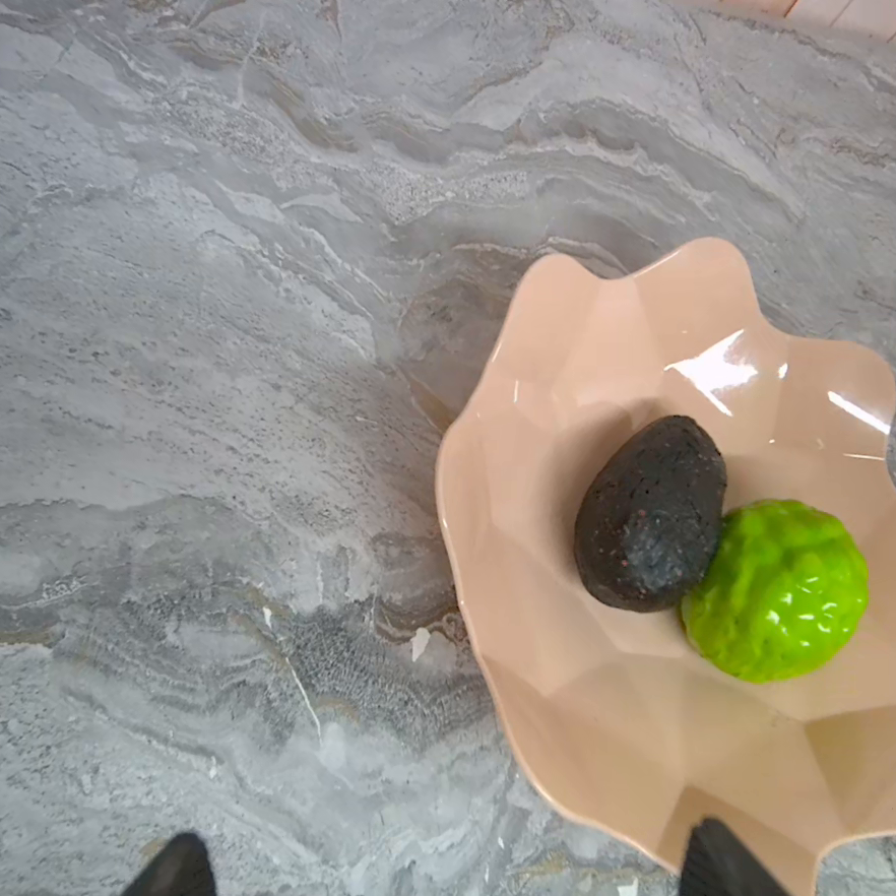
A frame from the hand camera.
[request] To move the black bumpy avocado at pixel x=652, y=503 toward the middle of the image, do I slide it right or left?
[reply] left
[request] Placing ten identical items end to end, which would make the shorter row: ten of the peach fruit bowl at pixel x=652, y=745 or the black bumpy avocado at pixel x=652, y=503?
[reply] the black bumpy avocado
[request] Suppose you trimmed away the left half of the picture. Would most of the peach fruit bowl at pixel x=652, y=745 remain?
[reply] yes
